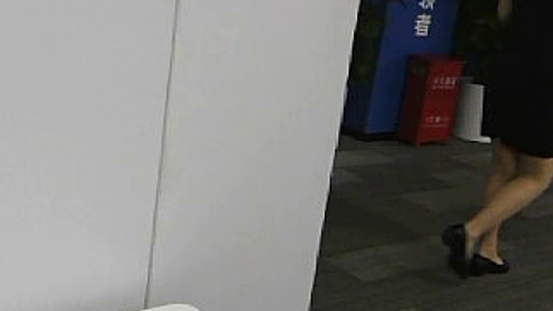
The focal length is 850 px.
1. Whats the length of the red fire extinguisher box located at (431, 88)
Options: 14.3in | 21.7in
21.7in
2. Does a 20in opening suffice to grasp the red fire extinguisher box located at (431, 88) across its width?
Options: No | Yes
Yes
